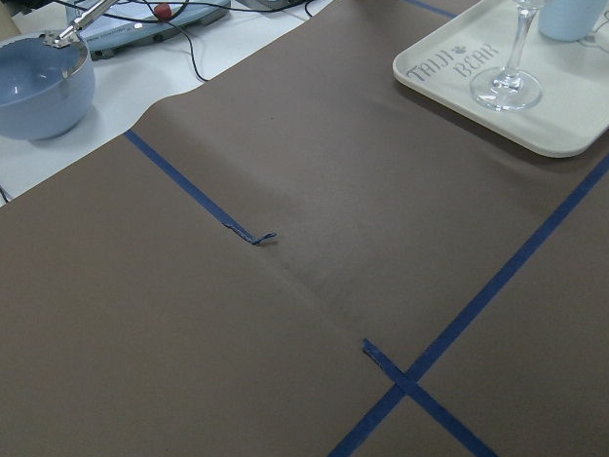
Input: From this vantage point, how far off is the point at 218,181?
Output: Looks like 44.4 cm.
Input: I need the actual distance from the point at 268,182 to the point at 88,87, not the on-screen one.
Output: Looks like 38.6 cm.
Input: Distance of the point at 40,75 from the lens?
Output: The point at 40,75 sits about 68.0 cm away.
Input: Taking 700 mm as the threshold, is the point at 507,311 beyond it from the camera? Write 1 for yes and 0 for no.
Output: 0
